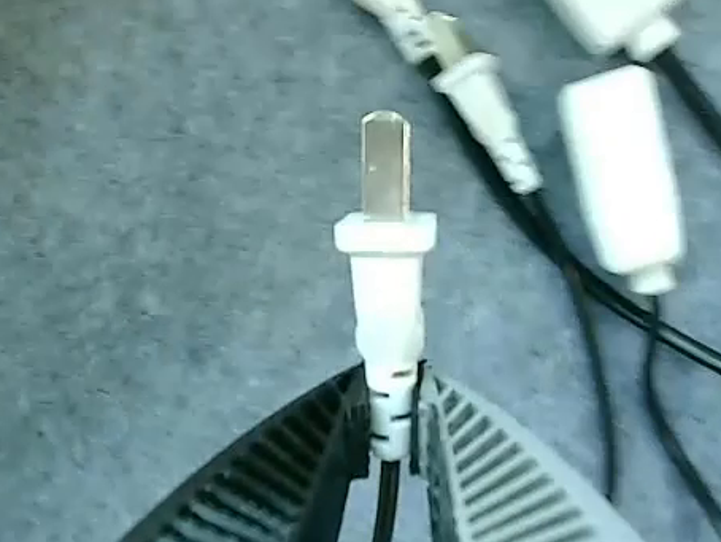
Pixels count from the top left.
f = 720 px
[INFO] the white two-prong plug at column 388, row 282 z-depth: 11.5 centimetres.
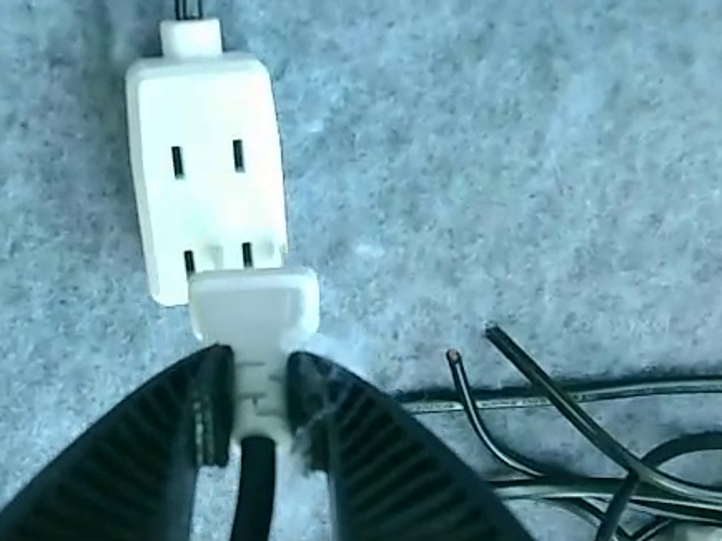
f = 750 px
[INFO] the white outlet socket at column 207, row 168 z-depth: 14.1 centimetres.
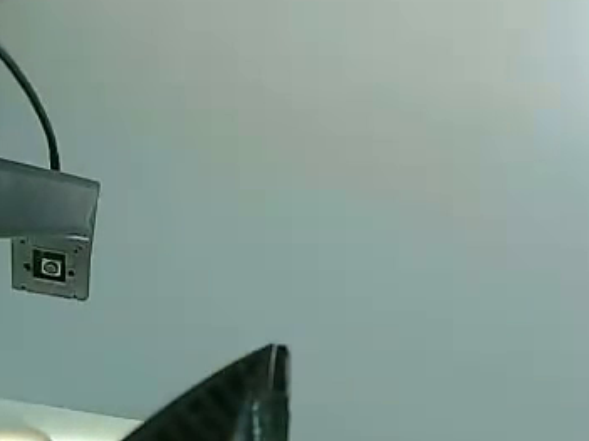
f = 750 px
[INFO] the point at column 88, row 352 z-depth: 167.8 centimetres.
